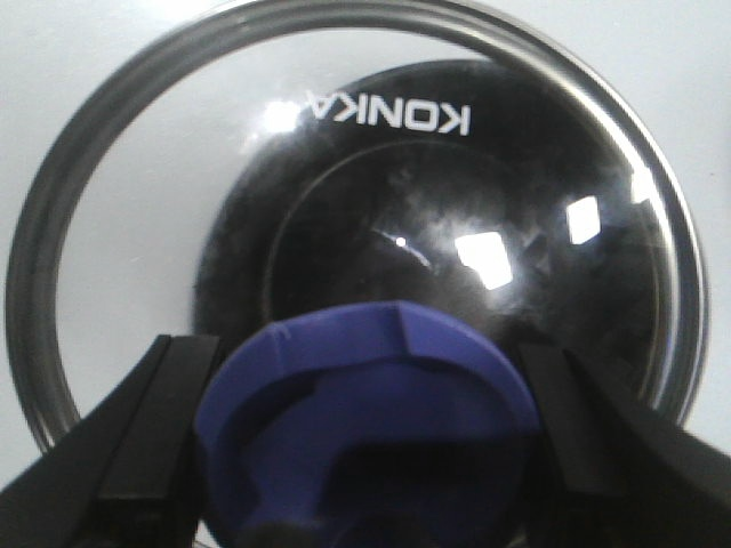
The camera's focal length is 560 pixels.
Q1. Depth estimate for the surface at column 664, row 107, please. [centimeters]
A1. Estimated at 28 centimeters.

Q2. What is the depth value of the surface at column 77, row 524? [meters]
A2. It's about 0.06 meters away.

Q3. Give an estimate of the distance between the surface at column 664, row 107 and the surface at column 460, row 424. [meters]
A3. Just about 0.25 meters.

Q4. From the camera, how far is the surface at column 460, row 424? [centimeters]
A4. 9 centimeters from the camera.

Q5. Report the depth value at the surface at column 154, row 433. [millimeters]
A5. It's roughly 80 millimeters from the lens.

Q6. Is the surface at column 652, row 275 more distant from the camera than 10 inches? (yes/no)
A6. no

